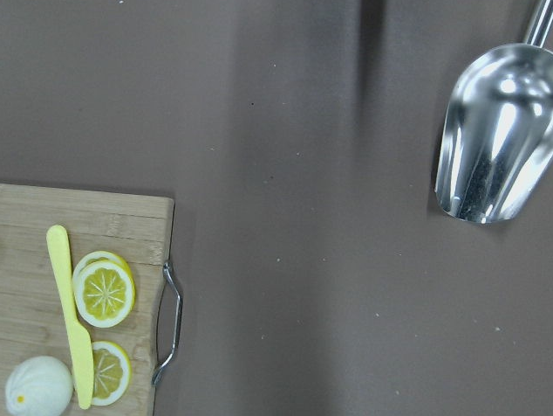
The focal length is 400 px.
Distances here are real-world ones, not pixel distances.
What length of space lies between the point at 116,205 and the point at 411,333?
0.302 meters

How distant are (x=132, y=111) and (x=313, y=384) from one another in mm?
323

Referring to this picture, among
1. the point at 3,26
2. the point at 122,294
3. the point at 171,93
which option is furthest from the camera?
the point at 3,26

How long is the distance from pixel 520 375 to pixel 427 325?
8.6 cm

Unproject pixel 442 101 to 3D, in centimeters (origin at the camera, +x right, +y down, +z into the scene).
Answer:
(15.4, -9.9, 37.4)

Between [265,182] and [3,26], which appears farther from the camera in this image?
[3,26]

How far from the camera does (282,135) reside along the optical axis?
1.289ft

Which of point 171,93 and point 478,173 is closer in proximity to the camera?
point 478,173

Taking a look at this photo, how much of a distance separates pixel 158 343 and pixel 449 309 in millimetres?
275

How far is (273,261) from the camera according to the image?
0.385 meters

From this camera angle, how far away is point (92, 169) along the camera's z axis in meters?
0.418

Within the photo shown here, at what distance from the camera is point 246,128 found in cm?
39.8

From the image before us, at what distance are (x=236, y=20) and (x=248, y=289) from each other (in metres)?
0.269

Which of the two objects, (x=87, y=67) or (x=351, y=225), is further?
(x=87, y=67)

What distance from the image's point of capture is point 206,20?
41.3 centimetres

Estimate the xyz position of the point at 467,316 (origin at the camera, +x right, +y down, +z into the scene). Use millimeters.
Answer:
(170, 96, 358)

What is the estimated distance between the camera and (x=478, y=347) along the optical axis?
1.164 feet

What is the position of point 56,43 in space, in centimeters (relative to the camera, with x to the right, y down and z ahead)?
(-23.9, -17.8, 43.5)

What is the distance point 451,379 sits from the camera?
0.356 metres

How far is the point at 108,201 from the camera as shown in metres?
0.395

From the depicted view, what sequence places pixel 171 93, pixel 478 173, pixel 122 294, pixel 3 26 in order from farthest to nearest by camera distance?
pixel 3 26 → pixel 171 93 → pixel 122 294 → pixel 478 173

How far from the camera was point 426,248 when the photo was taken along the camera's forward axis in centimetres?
36.7

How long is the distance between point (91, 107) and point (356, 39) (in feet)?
0.919
